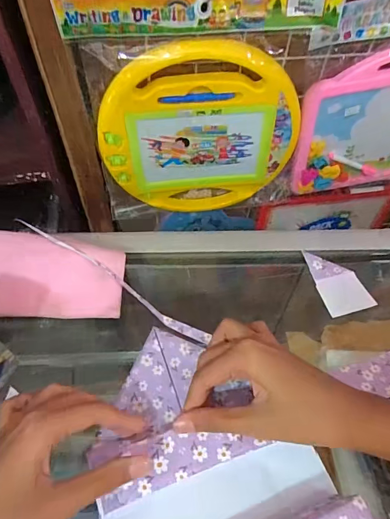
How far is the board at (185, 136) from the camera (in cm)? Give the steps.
Opposite edges: (96, 125), (300, 125)
Real size ≈ 29.6 cm
Size in pixels = 300 - 96 = 204 px
Focal length ≈ 400 px
Distance from the camera = focal length * real size / size in pixels = 400 * 29.6 / 204 = 58.0 cm
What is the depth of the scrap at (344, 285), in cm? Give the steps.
Opposite edges: (305, 251), (339, 317)
Real size ≈ 6.9 cm
Size in pixels = sqrt((339 - 305)^2 + (317 - 251)^2) = 74 px
Distance from the camera = focal length * real size / size in pixels = 400 * 6.9 / 74 = 37.3 cm
